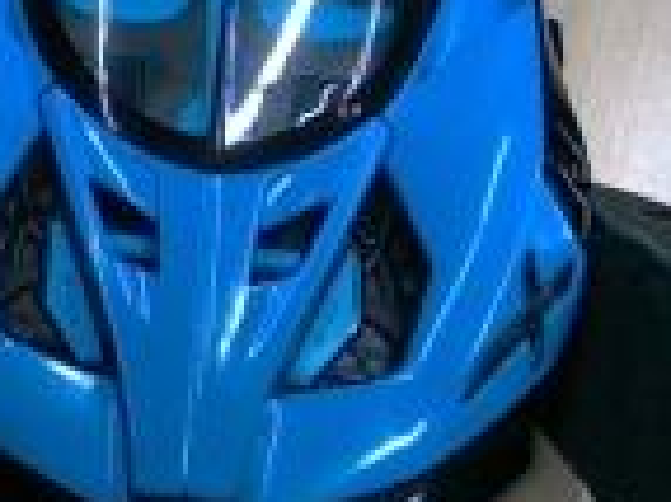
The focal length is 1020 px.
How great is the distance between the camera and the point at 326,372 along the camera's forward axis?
8.0 centimetres

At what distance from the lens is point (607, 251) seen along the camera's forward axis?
0.087m

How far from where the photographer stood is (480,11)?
0.303 ft

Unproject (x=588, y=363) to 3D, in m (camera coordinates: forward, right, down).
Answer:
(0.090, 0.019, 0.009)

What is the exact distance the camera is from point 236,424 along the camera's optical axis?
0.251ft

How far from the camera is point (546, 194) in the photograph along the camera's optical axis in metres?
0.087

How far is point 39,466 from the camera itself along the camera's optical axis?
7.4 centimetres

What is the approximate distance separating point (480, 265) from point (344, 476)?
19 mm

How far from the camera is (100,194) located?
78mm

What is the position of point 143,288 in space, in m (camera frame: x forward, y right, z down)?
(0.077, -0.015, 0.003)

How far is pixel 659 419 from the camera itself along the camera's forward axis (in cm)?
8.3

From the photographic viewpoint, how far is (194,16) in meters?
0.086

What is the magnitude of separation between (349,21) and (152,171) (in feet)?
0.074

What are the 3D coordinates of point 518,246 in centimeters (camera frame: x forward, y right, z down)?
(8.5, 1.3, -0.1)
